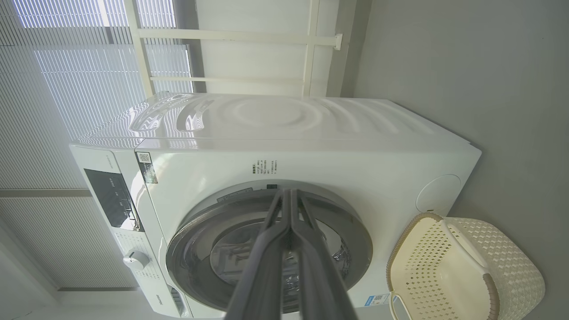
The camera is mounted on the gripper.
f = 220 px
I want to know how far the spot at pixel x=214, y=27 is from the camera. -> Estimated at 111.4 cm.
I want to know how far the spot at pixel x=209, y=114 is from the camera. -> Estimated at 57.2 cm.
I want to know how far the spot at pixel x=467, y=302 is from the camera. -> Estimated at 50.9 cm.
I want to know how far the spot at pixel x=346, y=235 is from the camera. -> Estimated at 48.2 cm.
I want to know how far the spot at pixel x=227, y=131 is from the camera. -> Estimated at 47.8 cm.
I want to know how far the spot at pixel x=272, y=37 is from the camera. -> Estimated at 112.9 cm.
